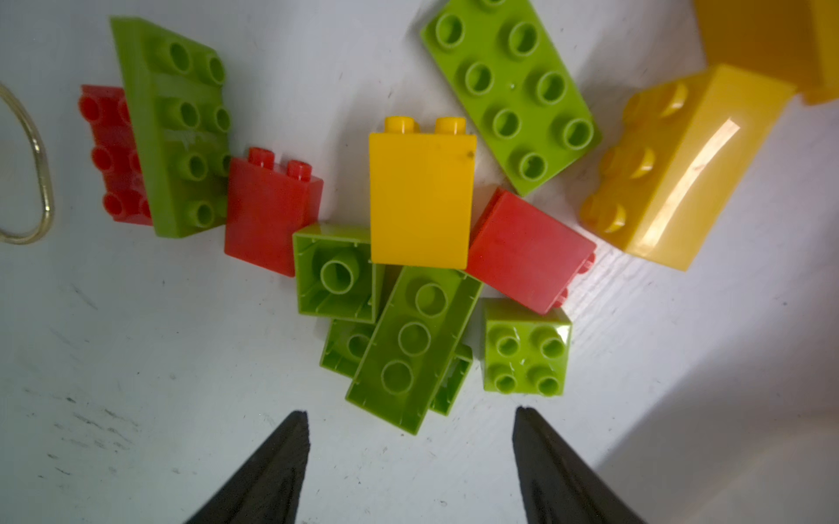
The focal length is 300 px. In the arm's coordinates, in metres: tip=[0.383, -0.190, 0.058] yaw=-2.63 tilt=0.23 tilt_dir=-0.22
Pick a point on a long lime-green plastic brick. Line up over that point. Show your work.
Long lime-green plastic brick: at (413, 345)
Going straight down, the gripper lands at: (422, 370)
Gap right in the picture ≈ -0.004 m
Gap up in the picture ≈ 0.009 m
Picture right, in the arm's axes = (cos(yaw), sin(yaw)) = (cos(-2.63), sin(-2.63)) = (-0.872, -0.490)
Picture up, in the arm's axes = (-sin(yaw), cos(yaw)) = (0.490, -0.872)
Move = gap right · picture right + gap up · picture up = -0.004 · (-0.872, -0.490) + 0.009 · (0.490, -0.872) = (0.008, -0.006) m
Goal = tip + move = (0.383, -0.190) + (0.008, -0.006) = (0.391, -0.196) m
Length of the move = √(0.008² + (-0.006)²) = 0.010 m
Lined up already (within 0.02 m)? 0.010 < 0.02, so yes
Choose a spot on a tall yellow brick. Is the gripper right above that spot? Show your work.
Tall yellow brick: at (420, 200)
Going straight down, the gripper lands at: (422, 370)
Gap right in the picture ≈ 0.000 m
Gap up in the picture ≈ 0.065 m
Picture right, in the arm's axes = (cos(yaw), sin(yaw)) = (cos(-2.63), sin(-2.63)) = (-0.872, -0.490)
Picture up, in the arm's axes = (-sin(yaw), cos(yaw)) = (0.490, -0.872)
Move = gap right · picture right + gap up · picture up = 0.000 · (-0.872, -0.490) + 0.065 · (0.490, -0.872) = (0.032, -0.057) m
Goal = tip + move = (0.383, -0.190) + (0.032, -0.057) = (0.415, -0.247) m
Length of the move = √(0.032² + (-0.057)²) = 0.065 m
Lined up (within 0.02 m)? 0.065 ≥ 0.02, so no
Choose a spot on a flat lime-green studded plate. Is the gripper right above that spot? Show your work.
Flat lime-green studded plate: at (508, 91)
Going straight down, the gripper lands at: (422, 370)
Gap right in the picture ≈ 0.027 m
Gap up in the picture ≈ 0.096 m
Picture right, in the arm's axes = (cos(yaw), sin(yaw)) = (cos(-2.63), sin(-2.63)) = (-0.872, -0.490)
Picture up, in the arm's axes = (-sin(yaw), cos(yaw)) = (0.490, -0.872)
Move = gap right · picture right + gap up · picture up = 0.027 · (-0.872, -0.490) + 0.096 · (0.490, -0.872) = (0.023, -0.097) m
Goal = tip + move = (0.383, -0.190) + (0.023, -0.097) = (0.406, -0.287) m
Length of the move = √(0.023² + (-0.097)²) = 0.100 m
Lined up (within 0.02 m)? 0.100 ≥ 0.02, so no
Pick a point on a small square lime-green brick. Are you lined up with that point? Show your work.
Small square lime-green brick: at (527, 352)
Going straight down, the gripper lands at: (422, 370)
Gap right in the picture ≈ 0.040 m
Gap up in the picture ≈ 0.008 m
Picture right, in the arm's axes = (cos(yaw), sin(yaw)) = (cos(-2.63), sin(-2.63)) = (-0.872, -0.490)
Picture up, in the arm's axes = (-sin(yaw), cos(yaw)) = (0.490, -0.872)
Move = gap right · picture right + gap up · picture up = 0.040 · (-0.872, -0.490) + 0.008 · (0.490, -0.872) = (-0.031, -0.027) m
Goal = tip + move = (0.383, -0.190) + (-0.031, -0.027) = (0.352, -0.217) m
Length of the move = √((-0.031)² + (-0.027)²) = 0.041 m
Lined up (within 0.02 m)? 0.041 ≥ 0.02, so no
